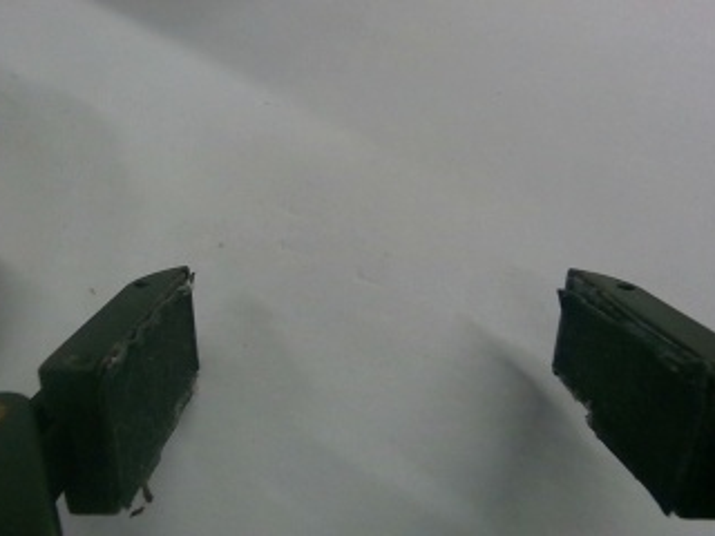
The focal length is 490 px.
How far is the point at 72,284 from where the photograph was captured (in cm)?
10.7

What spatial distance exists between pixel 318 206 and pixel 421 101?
0.055 m

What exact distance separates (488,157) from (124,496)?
126 millimetres

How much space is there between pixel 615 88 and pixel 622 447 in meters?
0.141

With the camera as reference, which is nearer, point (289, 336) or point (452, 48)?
point (289, 336)

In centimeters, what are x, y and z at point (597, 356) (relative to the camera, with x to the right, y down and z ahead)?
(4.0, 1.5, 8.2)

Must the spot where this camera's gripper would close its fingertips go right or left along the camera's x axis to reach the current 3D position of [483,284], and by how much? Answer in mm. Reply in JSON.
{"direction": "right", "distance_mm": 28}

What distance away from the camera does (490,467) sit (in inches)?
3.97

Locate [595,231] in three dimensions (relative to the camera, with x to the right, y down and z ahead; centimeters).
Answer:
(6.6, -1.0, 13.8)

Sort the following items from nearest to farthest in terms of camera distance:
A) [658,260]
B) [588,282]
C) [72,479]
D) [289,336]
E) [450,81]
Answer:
[72,479]
[588,282]
[289,336]
[658,260]
[450,81]

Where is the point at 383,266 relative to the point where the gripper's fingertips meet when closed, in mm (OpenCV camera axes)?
(3, -7, 9)

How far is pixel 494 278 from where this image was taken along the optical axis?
0.409 feet

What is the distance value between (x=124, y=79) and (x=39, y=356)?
8.8cm

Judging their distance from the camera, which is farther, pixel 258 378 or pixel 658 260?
pixel 658 260

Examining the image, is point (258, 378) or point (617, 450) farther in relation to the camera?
point (258, 378)

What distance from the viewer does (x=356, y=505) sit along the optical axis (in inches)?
3.68

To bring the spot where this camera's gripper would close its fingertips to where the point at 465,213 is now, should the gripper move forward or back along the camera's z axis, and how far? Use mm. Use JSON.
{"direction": "forward", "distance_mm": 21}

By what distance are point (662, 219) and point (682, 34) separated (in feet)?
0.342

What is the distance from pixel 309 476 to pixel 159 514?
2.8cm

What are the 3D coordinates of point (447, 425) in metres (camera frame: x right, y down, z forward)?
(0.019, 0.033, 0.104)

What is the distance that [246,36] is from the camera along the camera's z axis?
160 mm

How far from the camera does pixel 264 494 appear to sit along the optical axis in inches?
3.61

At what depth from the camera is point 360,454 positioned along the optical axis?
0.322 ft

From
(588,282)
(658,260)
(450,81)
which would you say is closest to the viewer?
(588,282)

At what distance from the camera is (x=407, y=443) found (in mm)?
101

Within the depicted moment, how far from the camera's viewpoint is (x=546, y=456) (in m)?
0.104

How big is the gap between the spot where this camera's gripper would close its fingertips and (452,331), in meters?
0.021
